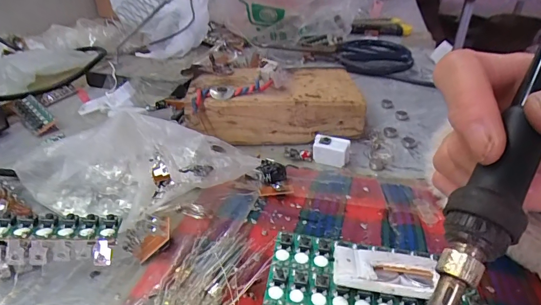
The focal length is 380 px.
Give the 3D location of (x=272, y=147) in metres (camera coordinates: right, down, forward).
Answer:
(0.002, -0.004, 0.309)

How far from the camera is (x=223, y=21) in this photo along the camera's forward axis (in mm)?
543

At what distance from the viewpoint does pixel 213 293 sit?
0.550 feet

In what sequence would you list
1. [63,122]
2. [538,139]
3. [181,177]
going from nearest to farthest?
1. [538,139]
2. [181,177]
3. [63,122]

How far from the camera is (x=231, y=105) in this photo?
289mm

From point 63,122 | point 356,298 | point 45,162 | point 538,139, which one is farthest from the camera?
point 63,122

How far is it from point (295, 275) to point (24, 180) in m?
0.19

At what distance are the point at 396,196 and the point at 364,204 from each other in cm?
2.6

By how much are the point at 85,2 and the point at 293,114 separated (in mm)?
617

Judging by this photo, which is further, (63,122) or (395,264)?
(63,122)

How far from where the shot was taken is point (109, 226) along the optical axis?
0.620 ft

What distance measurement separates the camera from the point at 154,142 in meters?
0.23

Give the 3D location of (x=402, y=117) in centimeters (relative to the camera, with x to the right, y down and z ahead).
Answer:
(12.7, -3.3, 36.3)

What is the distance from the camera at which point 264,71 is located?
300 mm

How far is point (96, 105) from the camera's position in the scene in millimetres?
351

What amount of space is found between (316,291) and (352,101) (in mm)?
175

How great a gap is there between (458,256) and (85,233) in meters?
0.16

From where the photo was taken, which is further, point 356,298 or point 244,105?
point 244,105

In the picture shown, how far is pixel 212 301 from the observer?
0.17 m

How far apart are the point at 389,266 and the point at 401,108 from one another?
246 mm

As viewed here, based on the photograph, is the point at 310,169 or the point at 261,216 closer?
the point at 261,216

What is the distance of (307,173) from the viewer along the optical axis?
272 millimetres

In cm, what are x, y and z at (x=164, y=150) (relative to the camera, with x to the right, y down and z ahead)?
(-6.4, -0.1, 22.7)
